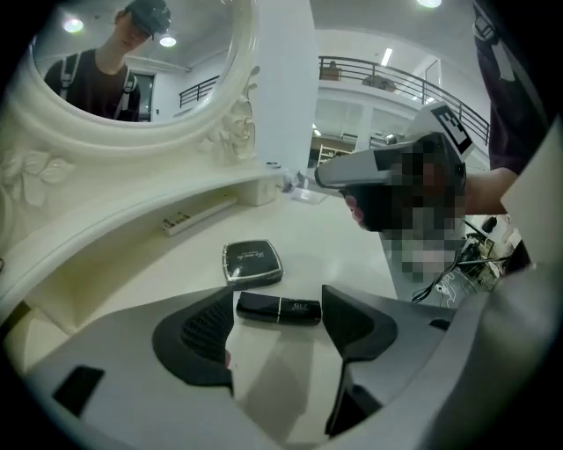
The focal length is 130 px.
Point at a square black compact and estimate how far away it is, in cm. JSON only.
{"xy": [252, 263], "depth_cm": 14.7}
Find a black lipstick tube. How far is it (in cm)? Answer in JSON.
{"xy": [281, 308], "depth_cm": 10.4}
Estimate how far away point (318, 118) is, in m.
3.692
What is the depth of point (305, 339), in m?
0.097
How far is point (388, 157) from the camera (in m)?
0.089
